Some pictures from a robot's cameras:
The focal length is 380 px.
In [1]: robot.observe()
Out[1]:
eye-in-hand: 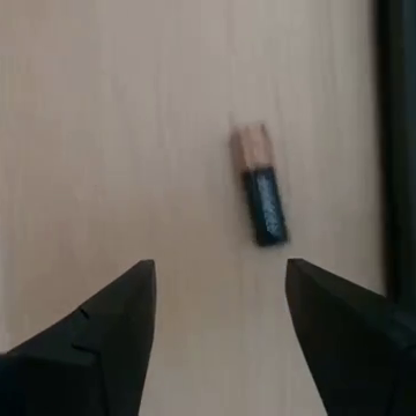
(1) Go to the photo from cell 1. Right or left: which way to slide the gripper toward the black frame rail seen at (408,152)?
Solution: Right
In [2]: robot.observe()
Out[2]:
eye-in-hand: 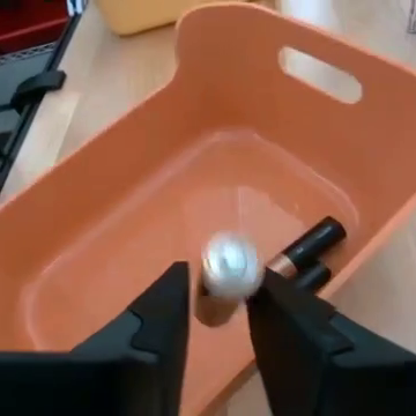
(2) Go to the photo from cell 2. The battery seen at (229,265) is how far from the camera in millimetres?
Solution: ~83 mm
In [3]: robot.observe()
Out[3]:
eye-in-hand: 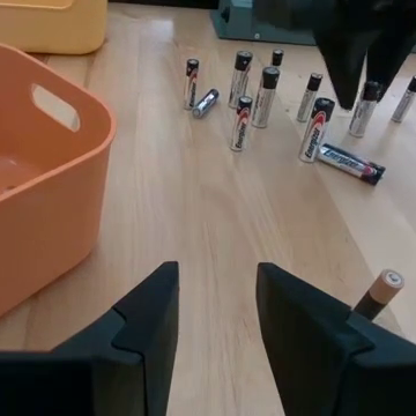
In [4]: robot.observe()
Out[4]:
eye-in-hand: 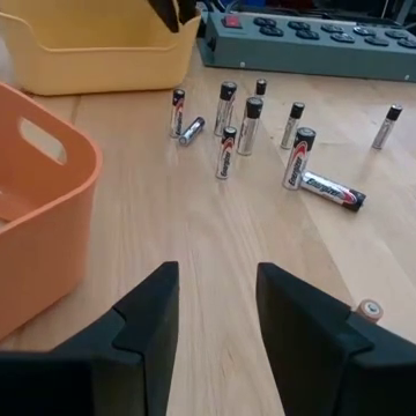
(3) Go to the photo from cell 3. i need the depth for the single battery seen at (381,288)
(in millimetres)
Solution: ~168 mm
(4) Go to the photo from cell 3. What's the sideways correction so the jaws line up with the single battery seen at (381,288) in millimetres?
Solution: Right: 77 mm
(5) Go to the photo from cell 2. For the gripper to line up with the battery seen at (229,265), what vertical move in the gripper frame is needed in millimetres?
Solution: Up: 15 mm
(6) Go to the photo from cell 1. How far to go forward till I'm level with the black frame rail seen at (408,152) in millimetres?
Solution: ~52 mm
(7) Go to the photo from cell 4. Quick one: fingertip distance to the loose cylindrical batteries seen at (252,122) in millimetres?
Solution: ~233 mm
